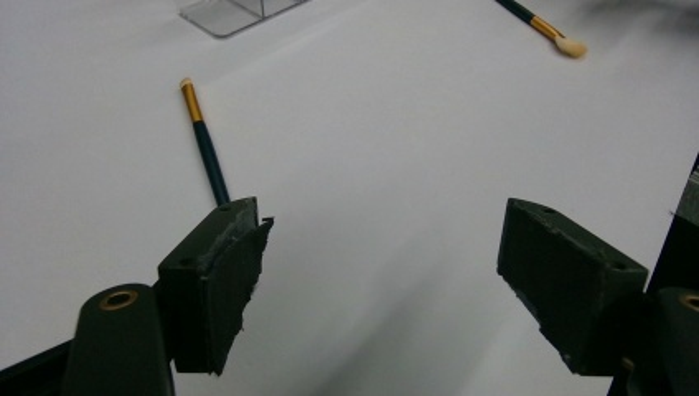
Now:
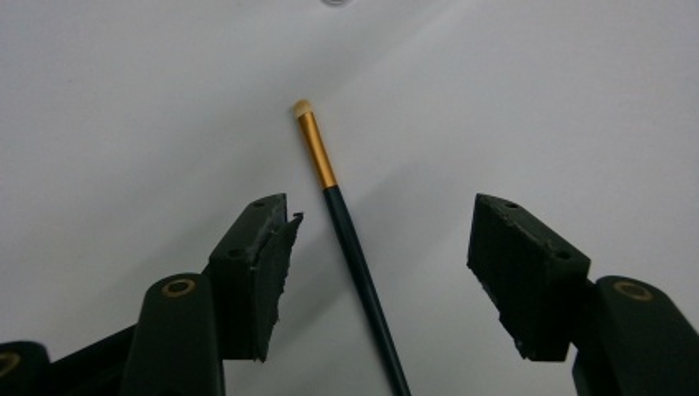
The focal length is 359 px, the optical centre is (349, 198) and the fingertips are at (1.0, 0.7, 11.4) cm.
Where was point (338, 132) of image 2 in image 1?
[212, 97]
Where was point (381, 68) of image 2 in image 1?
[250, 66]
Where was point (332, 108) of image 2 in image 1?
[210, 88]
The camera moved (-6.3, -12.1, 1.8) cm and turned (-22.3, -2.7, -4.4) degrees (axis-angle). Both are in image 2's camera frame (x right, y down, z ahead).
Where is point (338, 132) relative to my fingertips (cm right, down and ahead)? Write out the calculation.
In image 1: (212, 97)
Lens distortion: small
Without the rotation = (212, 97) rotated by (22.3, 2.7, 4.4) degrees = (219, -92)
Disparity in y = -92 - 132 = -224 px
Pixels from centre = -92 - 198 = -290 px
Depth = (focal length * move down - pixels from centre * move ahead) / disparity = (359 * (-12.1) - (-290) * 1.8) / (-224) = (-4343.9 - (-522)) / (-224) = -3821.9 / (-224) = 17.1 cm
Right of the camera = (x - centre x) * depth / focal length = (338 - 349) * 17.1 / 359 = -0.5 cm
Down from the camera = (y - centre y) * depth / focal length = (132 - 198) * 17.1 / 359 = -3.1 cm
From the fingertips = (right, down, depth) - fingertips = (-0.5, -3.1, 17.1) - (1.0, 0.7, 11.4) = (-1.5, -3.8, 5.7) cm
Is that point where the fingertips would close? no
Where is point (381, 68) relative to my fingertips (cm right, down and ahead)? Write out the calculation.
In image 1: (250, 66)
Lens distortion: small
Without the rotation = (250, 66) rotated by (22.3, 2.7, 4.4) degrees = (263, -137)
Disparity in y = -137 - 68 = -205 px
Pixels from centre = -137 - 198 = -335 px
Depth = (focal length * move down - pixels from centre * move ahead) / disparity = (359 * (-12.1) - (-335) * 1.8) / (-205) = (-4343.9 - (-603)) / (-205) = -3740.9 / (-205) = 18.2 cm
Right of the camera = (x - centre x) * depth / focal length = (381 - 349) * 18.2 / 359 = 1.6 cm
Down from the camera = (y - centre y) * depth / focal length = (68 - 198) * 18.2 / 359 = -6.6 cm
From the fingertips = (right, down, depth) - fingertips = (1.6, -6.6, 18.2) - (1.0, 0.7, 11.4) = (0.6, -7.3, 6.8) cm
Is that point where the fingertips would close? no
